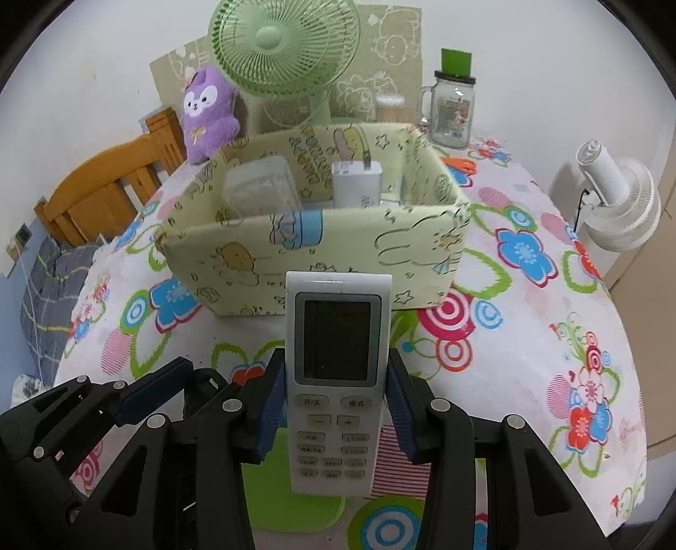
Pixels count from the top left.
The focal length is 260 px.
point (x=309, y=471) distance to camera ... 4 in
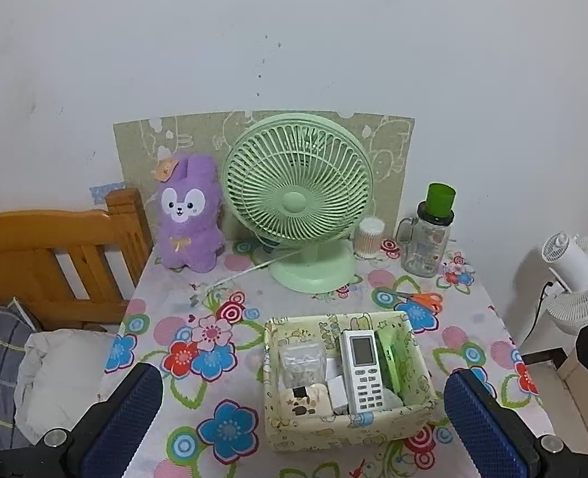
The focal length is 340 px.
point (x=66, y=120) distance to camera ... 22 in
